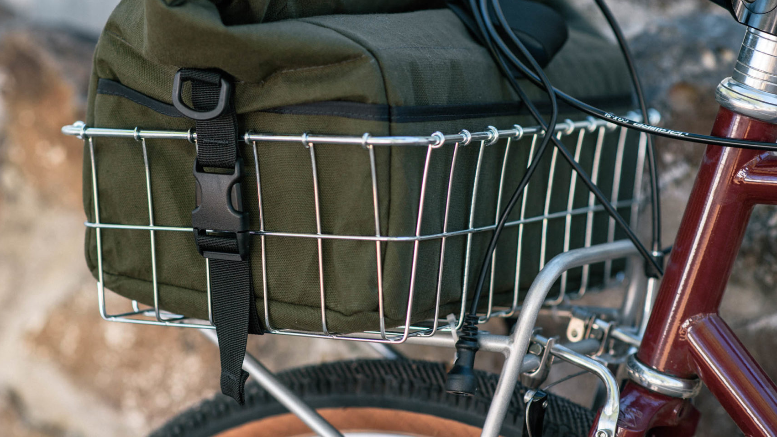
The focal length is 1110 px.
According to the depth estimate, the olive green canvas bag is 69.5 cm from the camera.
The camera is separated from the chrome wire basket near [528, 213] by 83.6 cm.
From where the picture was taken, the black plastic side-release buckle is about 71.9 cm away.
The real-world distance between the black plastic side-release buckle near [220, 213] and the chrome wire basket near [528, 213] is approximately 25.1 cm.
